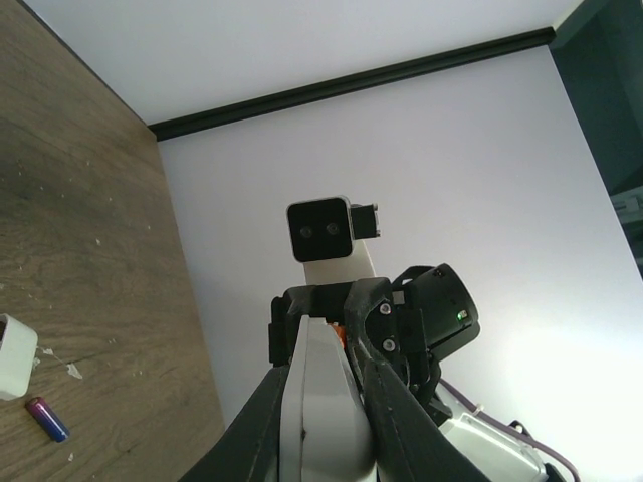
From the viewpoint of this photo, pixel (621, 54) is 218.3 centimetres away.
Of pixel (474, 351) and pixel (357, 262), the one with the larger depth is pixel (474, 351).
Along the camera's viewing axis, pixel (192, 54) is 66.5 centimetres out.
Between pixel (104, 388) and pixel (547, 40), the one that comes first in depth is pixel (104, 388).
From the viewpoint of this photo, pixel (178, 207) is 84.1 centimetres away.
